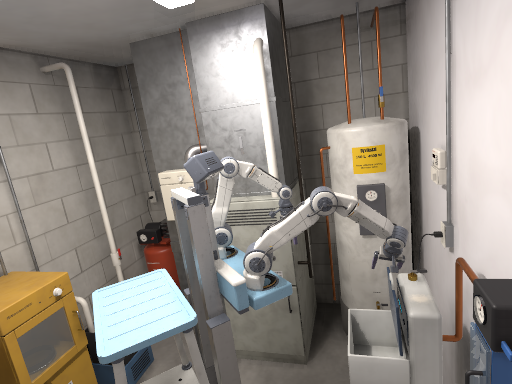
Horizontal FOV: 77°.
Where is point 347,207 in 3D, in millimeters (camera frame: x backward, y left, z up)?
(-1105, -317, -54)

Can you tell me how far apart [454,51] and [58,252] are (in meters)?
2.62

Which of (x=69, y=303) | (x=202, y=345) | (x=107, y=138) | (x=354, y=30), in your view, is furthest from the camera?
(x=107, y=138)

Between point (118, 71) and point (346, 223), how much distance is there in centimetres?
246.8

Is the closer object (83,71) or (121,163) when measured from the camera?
(83,71)

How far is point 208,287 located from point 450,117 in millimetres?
1251

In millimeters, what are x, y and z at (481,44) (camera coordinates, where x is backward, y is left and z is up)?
(-1035, -731, 478)

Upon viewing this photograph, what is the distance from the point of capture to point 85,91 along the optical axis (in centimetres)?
261.0

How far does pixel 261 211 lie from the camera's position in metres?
2.08

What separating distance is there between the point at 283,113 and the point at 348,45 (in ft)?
2.59

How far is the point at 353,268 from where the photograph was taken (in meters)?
2.23

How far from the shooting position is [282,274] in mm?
2153

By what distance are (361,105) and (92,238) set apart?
238.6cm

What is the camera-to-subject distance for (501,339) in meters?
0.77

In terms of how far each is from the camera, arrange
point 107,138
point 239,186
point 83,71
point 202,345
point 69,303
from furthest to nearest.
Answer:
1. point 107,138
2. point 83,71
3. point 239,186
4. point 69,303
5. point 202,345

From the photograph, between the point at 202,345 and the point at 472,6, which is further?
the point at 202,345

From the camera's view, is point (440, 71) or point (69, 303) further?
point (69, 303)

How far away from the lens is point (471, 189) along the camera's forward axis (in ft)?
4.00

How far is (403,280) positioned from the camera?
1.46 m

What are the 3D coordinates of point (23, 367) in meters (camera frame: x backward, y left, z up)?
(-1.539, 1.120, -0.845)

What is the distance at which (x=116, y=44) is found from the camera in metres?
2.28

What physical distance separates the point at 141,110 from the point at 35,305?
1.95 m

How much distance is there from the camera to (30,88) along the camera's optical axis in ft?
7.09
